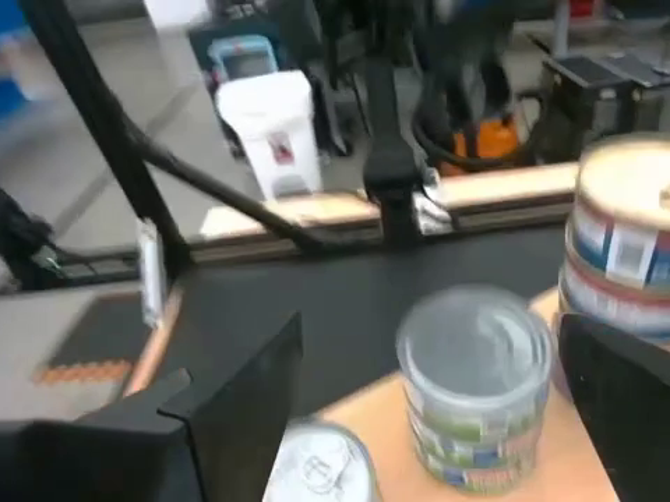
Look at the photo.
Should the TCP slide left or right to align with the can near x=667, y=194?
Right
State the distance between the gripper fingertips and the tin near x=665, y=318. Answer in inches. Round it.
About 7 in
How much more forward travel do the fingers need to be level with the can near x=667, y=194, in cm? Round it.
About 11 cm
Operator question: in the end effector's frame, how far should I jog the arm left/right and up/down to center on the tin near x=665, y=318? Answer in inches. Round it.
Right: 5 in, down: 2 in
